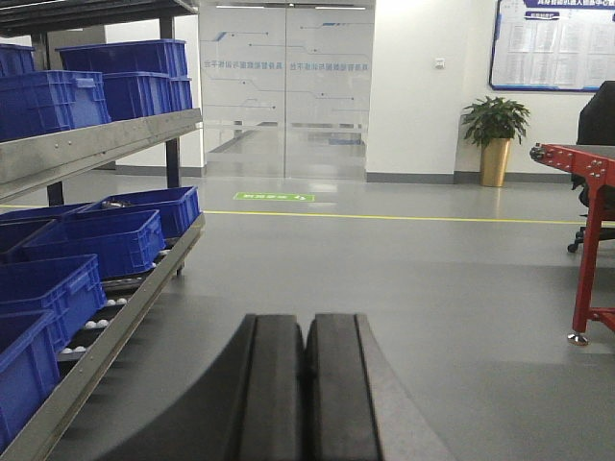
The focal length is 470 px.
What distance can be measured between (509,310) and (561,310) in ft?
0.810

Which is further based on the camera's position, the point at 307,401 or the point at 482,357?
the point at 482,357

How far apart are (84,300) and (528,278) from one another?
2.342m

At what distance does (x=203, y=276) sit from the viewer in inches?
103.00

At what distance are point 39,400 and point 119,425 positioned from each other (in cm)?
67.1

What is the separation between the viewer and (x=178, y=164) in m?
2.461

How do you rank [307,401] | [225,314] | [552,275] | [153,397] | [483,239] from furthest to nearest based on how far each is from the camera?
[483,239]
[552,275]
[225,314]
[153,397]
[307,401]

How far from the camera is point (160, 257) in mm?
1885

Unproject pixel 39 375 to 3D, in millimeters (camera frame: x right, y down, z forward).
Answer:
(-502, 317, 914)

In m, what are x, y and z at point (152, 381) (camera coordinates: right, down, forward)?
(-0.534, 0.621, 1.719)

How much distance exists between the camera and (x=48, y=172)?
909 mm

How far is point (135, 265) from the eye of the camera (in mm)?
1685

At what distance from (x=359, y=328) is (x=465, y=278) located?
271.4 centimetres

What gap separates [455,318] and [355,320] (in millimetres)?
2248

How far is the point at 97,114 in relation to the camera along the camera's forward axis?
1293 mm

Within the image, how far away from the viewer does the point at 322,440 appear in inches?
3.00

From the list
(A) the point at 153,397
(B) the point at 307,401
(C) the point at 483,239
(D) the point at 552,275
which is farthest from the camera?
(C) the point at 483,239

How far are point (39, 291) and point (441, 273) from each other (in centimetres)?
211.9

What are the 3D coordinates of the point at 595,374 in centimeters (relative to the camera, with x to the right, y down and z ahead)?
(111.0, 61.2, 177.8)

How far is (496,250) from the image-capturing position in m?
3.081

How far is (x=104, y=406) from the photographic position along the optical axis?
1.582 m

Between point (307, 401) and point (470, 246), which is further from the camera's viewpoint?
point (470, 246)

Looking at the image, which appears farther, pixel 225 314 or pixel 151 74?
pixel 225 314
